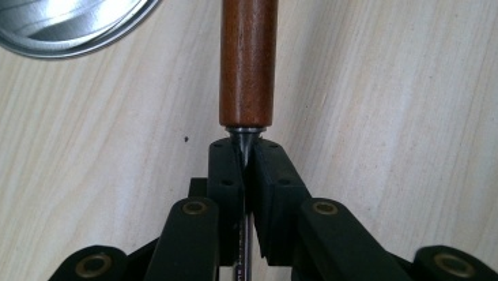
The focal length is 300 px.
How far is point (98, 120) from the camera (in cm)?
16.8
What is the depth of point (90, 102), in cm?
17.0
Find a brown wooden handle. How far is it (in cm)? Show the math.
Location: (249, 15)
Edge pixels: (221, 62), (274, 64)
Size in the image = √((274 - 221)² + (64 - 62)²) = 53 px
Real size ≈ 1.7 cm
Distance from the camera = focal length · real size / size in the image = 300 · 1.7 / 53 = 9.6 cm
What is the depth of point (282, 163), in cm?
9.1
